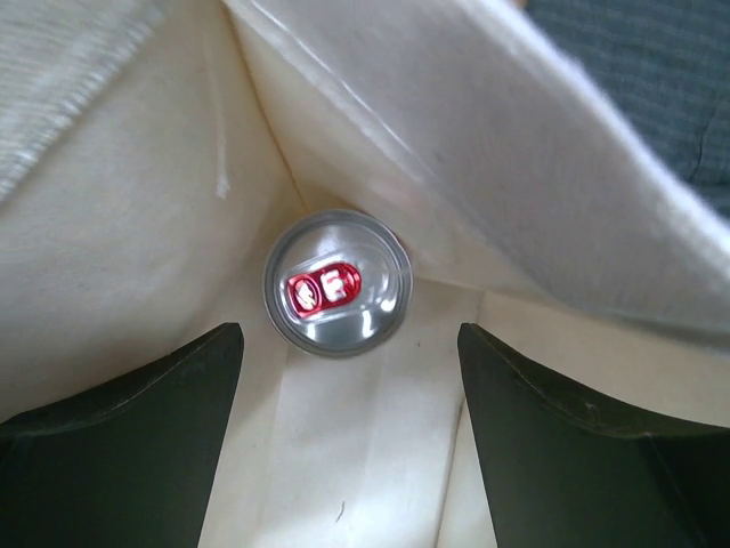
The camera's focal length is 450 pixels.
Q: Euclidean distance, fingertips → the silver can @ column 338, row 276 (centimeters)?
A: Distance from the claw tips to the silver can @ column 338, row 276 is estimated at 2.0 centimeters.
